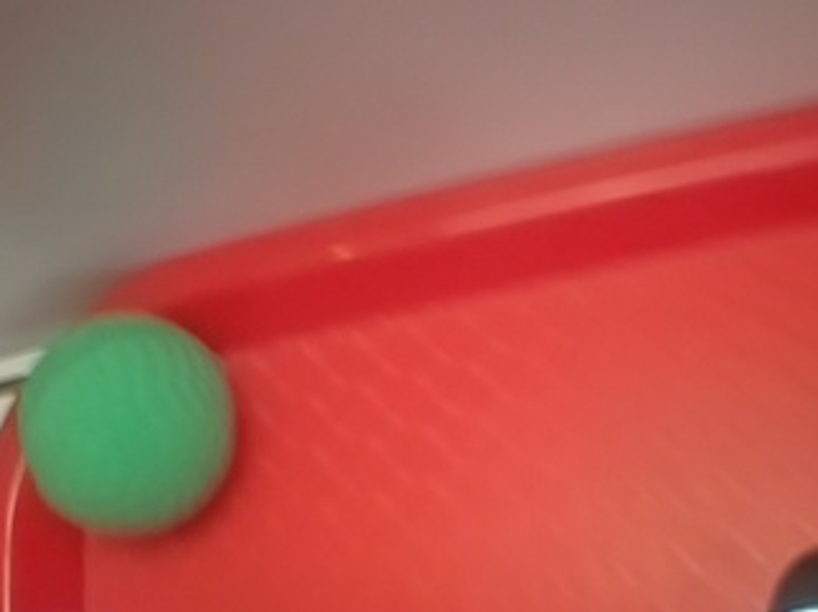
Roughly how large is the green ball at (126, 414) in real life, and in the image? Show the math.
True size ≈ 4.1 cm
Opposite edges: (119, 315), (135, 535)
Size in the image = √((135 - 119)² + (535 - 315)²) = 221 px
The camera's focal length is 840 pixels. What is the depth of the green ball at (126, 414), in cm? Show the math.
Distance from the camera = focal length · true size / size in the image = 840 · 4.1 / 221 = 15.6 cm
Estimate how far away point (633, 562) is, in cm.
14.9
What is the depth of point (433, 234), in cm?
16.7
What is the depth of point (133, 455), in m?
0.147
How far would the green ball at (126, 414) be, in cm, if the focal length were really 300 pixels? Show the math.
Distance from the camera = focal length · true size / size in the image = 300 · 4.1 / 221 = 5.6 cm
